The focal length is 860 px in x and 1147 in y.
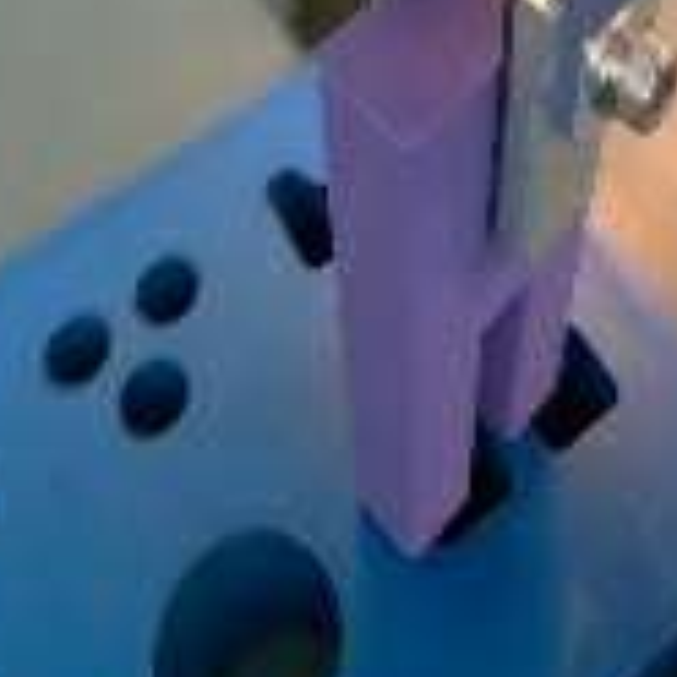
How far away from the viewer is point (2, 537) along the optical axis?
0.708ft

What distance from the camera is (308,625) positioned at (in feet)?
0.78

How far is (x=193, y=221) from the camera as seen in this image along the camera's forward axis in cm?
25.3

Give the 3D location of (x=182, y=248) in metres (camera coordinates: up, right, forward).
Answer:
(0.019, -0.044, 0.249)

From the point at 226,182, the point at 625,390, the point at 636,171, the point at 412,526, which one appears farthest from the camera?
the point at 636,171

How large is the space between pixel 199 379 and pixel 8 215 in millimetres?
144

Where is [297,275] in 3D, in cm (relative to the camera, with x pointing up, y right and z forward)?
(1.3, -1.1, 23.9)

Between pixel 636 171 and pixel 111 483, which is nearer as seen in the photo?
pixel 111 483

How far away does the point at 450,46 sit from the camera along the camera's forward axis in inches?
4.78

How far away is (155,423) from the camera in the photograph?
0.24 m

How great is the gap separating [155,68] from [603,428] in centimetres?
23.2

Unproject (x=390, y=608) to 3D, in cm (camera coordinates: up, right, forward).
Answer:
(-4.6, 1.2, 19.4)

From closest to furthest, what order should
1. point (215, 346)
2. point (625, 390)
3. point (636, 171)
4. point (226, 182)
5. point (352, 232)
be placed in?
1. point (352, 232)
2. point (625, 390)
3. point (215, 346)
4. point (226, 182)
5. point (636, 171)

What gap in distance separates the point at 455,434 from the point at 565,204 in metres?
0.05

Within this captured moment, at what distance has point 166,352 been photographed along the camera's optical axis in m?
0.23

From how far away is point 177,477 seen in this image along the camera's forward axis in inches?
8.52

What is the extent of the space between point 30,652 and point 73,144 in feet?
0.61

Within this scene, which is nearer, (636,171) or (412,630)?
(412,630)

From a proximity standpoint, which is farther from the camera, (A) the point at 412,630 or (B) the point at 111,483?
(B) the point at 111,483

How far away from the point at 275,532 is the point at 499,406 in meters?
0.06

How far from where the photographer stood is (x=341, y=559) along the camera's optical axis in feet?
0.66

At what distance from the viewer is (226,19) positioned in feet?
1.21
